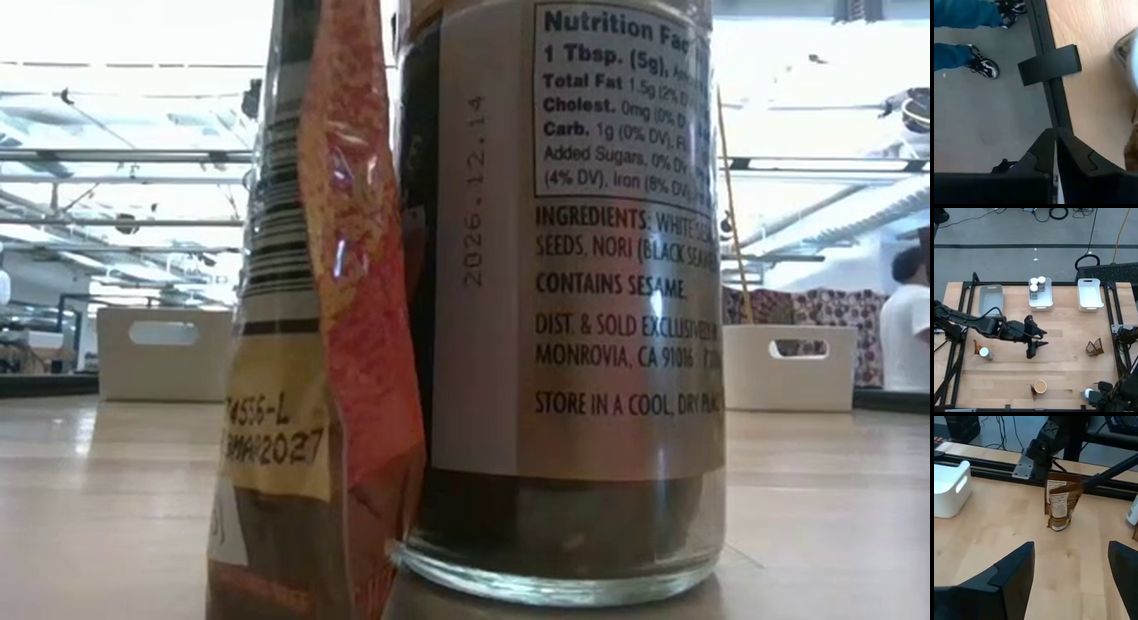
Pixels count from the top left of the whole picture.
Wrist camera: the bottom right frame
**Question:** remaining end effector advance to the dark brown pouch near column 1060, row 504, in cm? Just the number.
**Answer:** 28.1

